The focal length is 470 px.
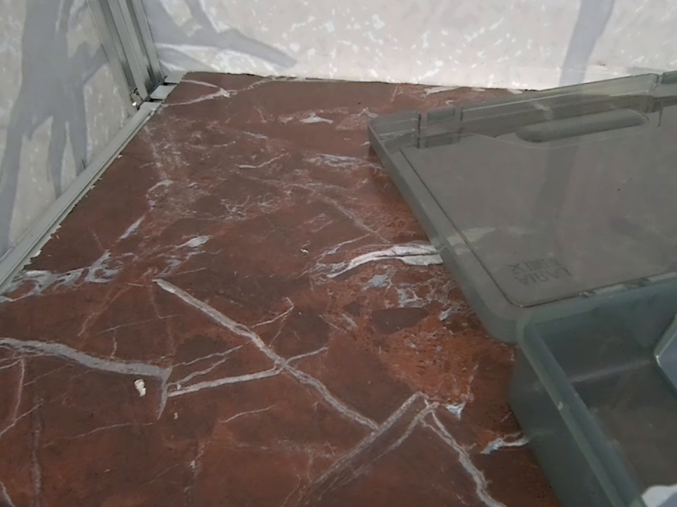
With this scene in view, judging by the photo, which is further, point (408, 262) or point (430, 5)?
point (430, 5)

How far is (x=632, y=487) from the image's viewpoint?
4.74 inches

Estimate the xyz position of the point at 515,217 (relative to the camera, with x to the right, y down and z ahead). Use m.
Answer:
(0.103, -0.019, 0.274)

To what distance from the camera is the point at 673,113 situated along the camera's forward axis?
34.4cm

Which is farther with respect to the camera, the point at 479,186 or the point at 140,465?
the point at 479,186

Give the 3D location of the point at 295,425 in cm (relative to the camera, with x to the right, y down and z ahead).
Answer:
(-1.8, 6.8, 19.3)

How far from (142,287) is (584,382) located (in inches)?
8.63

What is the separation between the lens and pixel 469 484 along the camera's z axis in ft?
0.565

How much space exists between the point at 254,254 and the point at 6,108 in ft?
0.751

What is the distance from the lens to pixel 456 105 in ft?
1.126

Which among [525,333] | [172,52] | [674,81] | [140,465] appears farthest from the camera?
[172,52]

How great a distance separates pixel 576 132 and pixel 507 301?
18.7cm

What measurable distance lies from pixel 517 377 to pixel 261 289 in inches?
5.22

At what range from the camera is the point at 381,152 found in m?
0.304

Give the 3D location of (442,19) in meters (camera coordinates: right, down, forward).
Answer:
(0.088, -0.180, 0.404)

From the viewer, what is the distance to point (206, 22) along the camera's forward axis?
444 mm

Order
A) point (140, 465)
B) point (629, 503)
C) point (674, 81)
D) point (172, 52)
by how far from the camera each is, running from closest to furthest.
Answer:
point (629, 503) < point (140, 465) < point (674, 81) < point (172, 52)

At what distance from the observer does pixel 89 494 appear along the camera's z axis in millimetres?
177

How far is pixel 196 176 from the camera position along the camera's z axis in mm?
322

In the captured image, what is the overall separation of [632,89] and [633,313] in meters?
0.257

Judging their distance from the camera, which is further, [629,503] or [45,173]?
[45,173]

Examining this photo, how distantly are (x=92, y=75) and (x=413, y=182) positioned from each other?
0.315 metres

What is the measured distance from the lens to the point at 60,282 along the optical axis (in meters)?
0.257
